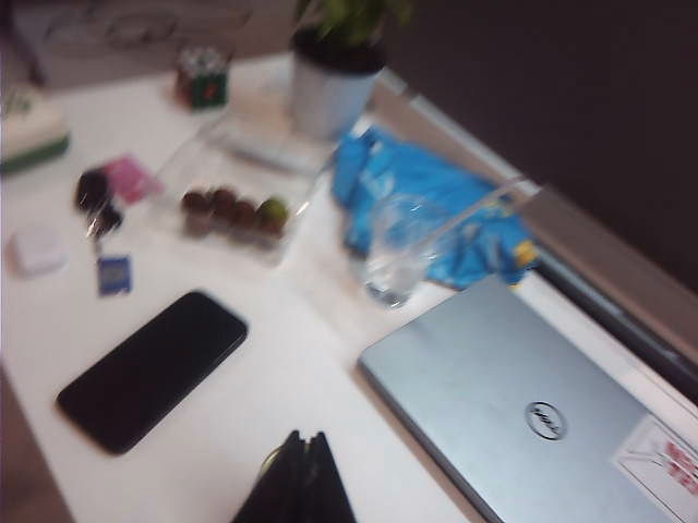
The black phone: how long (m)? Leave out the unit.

0.161

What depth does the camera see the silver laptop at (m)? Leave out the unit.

0.485

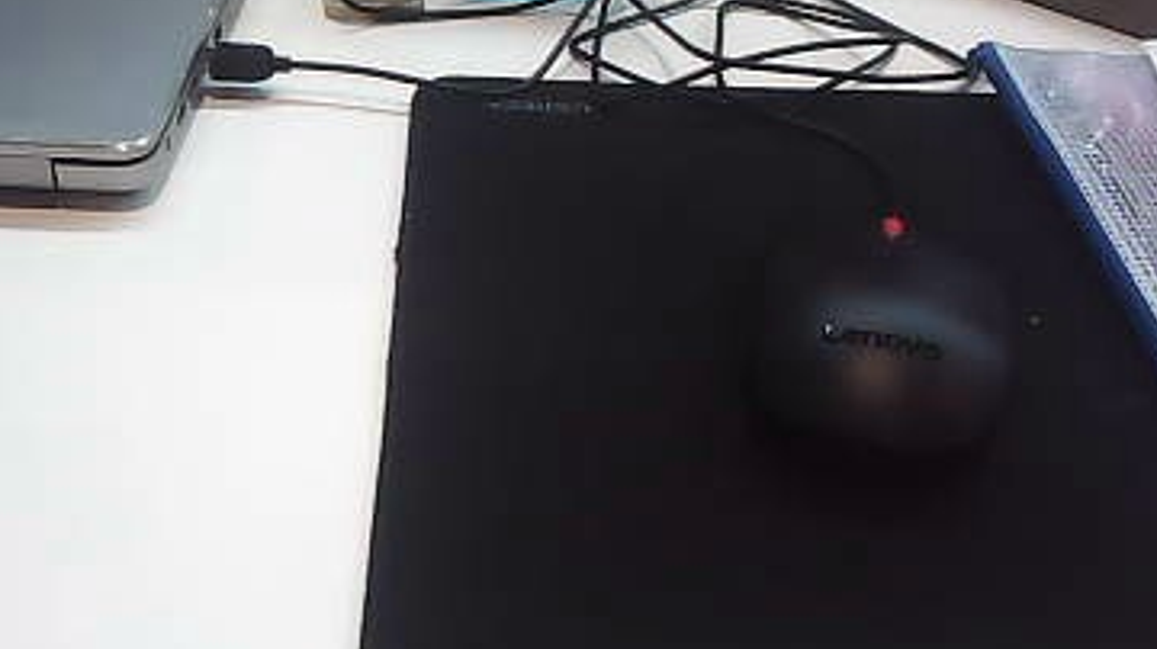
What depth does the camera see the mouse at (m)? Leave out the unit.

0.336

